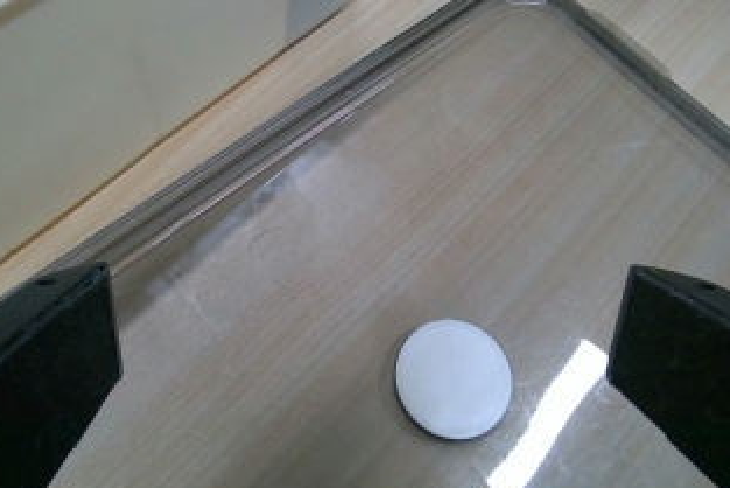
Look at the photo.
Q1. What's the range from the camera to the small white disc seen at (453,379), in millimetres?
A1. 150 mm

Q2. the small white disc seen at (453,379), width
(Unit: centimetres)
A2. 3.5 cm

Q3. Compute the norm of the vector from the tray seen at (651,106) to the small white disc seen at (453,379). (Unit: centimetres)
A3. 14.2 cm

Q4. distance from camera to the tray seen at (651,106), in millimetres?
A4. 198 mm

